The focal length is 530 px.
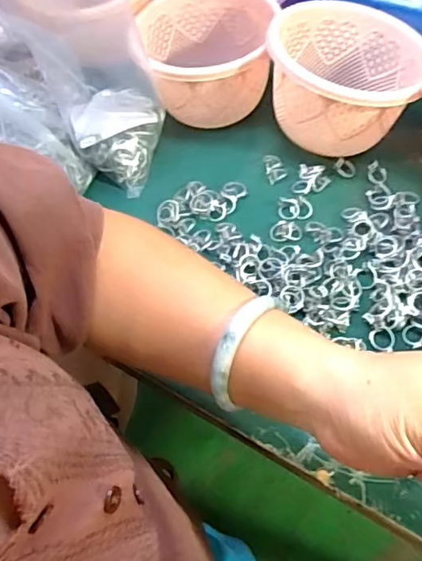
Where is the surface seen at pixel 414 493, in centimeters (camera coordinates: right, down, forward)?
(13.3, 14.0, 33.3)

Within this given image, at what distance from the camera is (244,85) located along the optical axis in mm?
532

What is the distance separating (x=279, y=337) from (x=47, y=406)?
0.385 feet

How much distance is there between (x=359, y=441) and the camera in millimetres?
234

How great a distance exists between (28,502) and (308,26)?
51.3cm

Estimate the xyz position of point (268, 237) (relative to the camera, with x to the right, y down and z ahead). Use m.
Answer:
(0.052, -0.038, 0.478)

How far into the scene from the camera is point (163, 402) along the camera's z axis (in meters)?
1.125

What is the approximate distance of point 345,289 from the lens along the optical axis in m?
0.429

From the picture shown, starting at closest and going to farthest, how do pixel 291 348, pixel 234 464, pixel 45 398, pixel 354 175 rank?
pixel 45 398, pixel 291 348, pixel 354 175, pixel 234 464

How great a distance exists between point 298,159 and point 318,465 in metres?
0.305

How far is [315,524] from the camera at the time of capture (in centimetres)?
97.9

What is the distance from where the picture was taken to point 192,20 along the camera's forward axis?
60.3 cm

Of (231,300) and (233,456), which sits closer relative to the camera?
(231,300)

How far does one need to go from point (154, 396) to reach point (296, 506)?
1.213 feet

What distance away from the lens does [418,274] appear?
42.6cm

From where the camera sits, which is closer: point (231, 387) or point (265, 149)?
point (231, 387)

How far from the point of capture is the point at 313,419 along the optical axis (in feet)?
0.842

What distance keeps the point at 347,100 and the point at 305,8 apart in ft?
0.432

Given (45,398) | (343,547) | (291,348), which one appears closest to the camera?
(45,398)

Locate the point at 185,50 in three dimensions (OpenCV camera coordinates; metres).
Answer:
(-0.028, -0.260, 0.627)

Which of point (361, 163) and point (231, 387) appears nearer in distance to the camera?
point (231, 387)

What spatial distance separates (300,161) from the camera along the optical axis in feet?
1.735

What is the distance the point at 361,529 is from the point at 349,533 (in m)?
0.024
